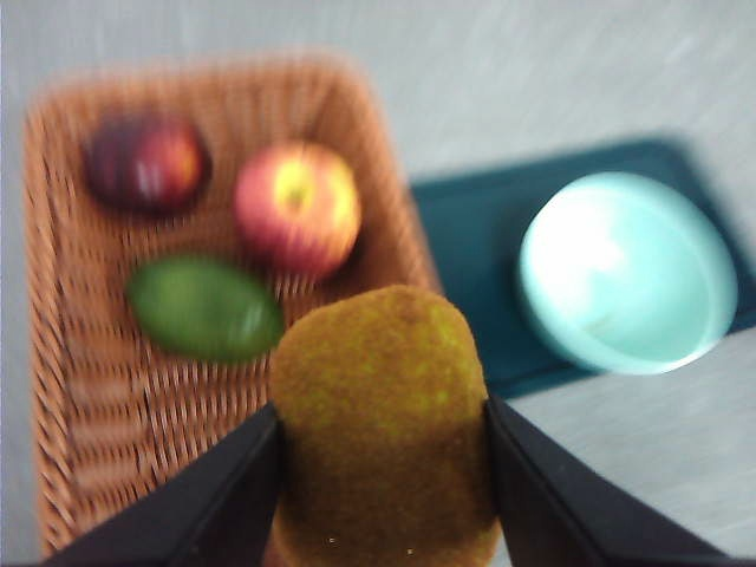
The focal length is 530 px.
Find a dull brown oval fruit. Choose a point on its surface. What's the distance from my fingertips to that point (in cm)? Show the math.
Where the fingertips would meet: at (391, 413), depth ≈ 12.3 cm
Dull brown oval fruit: at (380, 425), depth ≈ 10.2 cm
Forward = object depth − fingertip depth = 10.2 − 12.3 = -2.1 cm
Right of the fingertips ≈ -0.2 cm
Down from the fingertips ≈ -0.3 cm
Straight-line distance = √(forward² + right² + down²) = √((-2.1)² + (-0.2)² + (-0.3)²) = 2.1 cm
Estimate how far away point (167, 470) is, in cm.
28.0
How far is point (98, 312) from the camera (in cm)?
28.4
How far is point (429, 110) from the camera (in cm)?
40.8
